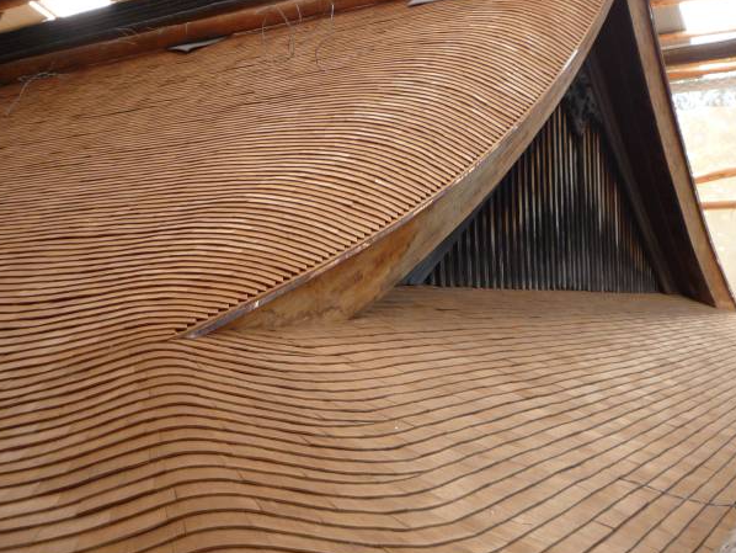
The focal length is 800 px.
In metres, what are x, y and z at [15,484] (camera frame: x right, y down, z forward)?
(-0.65, 0.38, 1.43)

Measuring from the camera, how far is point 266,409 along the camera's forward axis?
5.47 ft

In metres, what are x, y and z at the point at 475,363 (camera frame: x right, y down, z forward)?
(0.32, 0.26, 2.42)

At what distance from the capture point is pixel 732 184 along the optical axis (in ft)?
39.8

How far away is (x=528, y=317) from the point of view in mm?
3252

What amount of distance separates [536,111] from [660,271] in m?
2.86

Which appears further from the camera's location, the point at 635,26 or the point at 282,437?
the point at 635,26

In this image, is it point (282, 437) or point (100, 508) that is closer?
point (100, 508)

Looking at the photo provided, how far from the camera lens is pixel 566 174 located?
428 cm

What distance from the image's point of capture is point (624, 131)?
4774 millimetres

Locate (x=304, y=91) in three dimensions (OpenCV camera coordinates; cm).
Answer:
(-26, -74, 320)

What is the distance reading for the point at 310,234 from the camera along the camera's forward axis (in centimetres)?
222

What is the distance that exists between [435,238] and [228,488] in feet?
4.71

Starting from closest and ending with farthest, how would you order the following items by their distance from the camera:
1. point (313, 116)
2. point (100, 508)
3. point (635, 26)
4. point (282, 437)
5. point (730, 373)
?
point (100, 508) → point (282, 437) → point (313, 116) → point (730, 373) → point (635, 26)

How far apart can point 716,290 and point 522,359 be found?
3470 millimetres

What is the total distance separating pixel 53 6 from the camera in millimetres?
12920

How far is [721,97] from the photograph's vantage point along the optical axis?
12485 millimetres

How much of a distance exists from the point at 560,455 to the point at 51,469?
1211mm

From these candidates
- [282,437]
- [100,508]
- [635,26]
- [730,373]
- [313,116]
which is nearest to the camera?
[100,508]

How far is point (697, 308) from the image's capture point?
524cm

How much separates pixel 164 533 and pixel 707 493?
1421mm

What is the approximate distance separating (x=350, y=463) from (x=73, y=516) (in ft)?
1.77

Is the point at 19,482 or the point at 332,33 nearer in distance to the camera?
the point at 19,482
